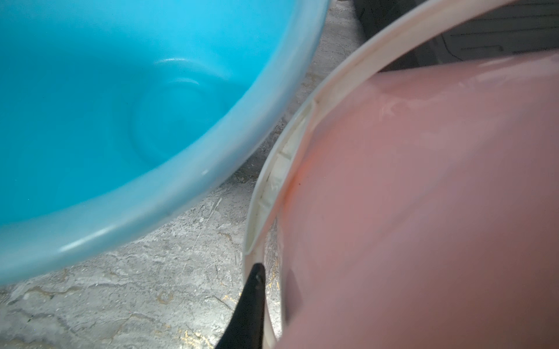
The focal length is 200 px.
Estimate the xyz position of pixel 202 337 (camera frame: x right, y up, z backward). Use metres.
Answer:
(-0.073, -0.159, -0.194)

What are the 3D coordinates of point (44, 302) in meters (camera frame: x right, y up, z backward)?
(-0.220, -0.121, -0.186)

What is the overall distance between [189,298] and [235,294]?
4.5cm

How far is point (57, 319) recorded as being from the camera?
18.4 centimetres

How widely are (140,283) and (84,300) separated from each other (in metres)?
0.050

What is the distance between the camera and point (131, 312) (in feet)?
0.626

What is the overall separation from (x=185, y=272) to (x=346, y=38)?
1.151ft

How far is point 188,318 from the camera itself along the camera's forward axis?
19.6 centimetres

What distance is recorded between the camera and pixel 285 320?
0.109 meters

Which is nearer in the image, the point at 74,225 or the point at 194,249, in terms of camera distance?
the point at 74,225

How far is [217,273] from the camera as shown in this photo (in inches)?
8.15

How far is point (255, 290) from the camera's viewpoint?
77 mm

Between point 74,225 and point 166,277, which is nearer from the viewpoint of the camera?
point 74,225

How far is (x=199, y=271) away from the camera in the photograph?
205 mm

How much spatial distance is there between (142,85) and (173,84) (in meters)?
0.032

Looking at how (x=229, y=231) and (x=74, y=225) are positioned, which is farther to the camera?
(x=229, y=231)

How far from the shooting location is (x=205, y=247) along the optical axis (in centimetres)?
21.0
